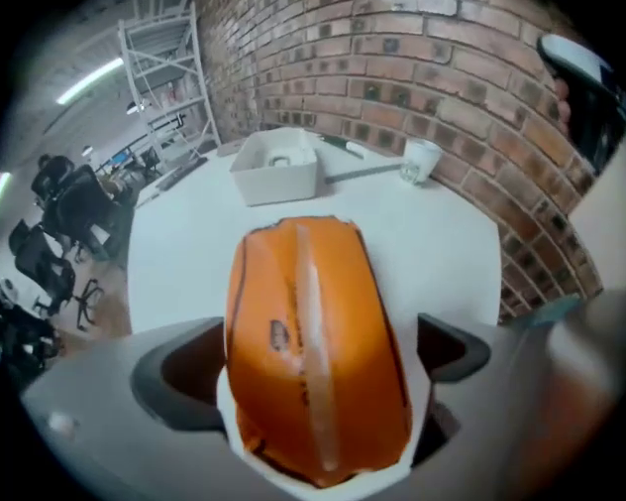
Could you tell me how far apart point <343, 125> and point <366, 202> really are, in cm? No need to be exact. 35cm
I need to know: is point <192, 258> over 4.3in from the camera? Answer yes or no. yes
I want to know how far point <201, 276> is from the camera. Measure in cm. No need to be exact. 16cm
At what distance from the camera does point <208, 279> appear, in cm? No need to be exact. 15cm
